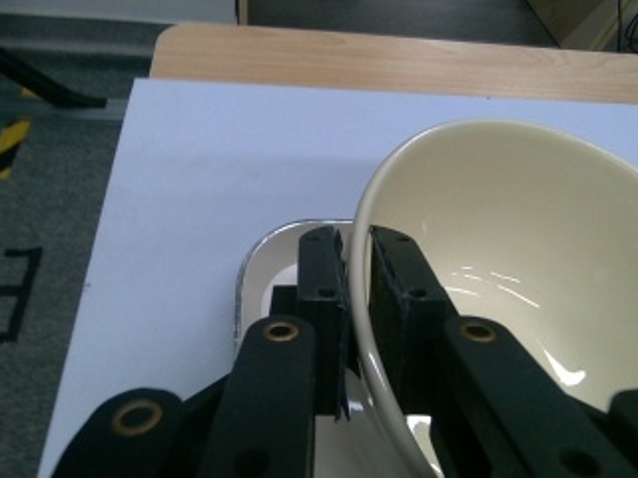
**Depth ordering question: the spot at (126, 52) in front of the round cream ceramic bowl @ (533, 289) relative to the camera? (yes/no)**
no

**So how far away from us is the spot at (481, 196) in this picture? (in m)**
Around 0.150 metres.

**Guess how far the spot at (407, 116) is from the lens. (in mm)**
Its depth is about 238 millimetres.

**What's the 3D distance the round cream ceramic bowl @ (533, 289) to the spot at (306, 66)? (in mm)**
Approximately 202 millimetres.

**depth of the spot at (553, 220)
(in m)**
0.149 metres or so.

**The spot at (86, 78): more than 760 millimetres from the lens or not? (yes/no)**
yes

